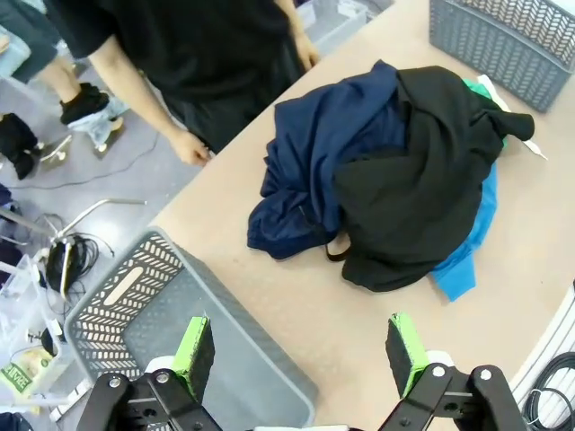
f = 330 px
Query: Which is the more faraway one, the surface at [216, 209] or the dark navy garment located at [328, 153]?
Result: the surface at [216, 209]
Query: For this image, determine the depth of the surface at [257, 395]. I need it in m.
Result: approx. 0.406 m
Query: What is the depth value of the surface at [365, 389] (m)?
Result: approx. 0.382 m
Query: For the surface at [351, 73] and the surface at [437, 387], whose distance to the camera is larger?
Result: the surface at [351, 73]
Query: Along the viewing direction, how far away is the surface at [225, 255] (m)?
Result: approx. 0.491 m
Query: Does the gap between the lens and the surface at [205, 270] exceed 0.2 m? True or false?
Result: true
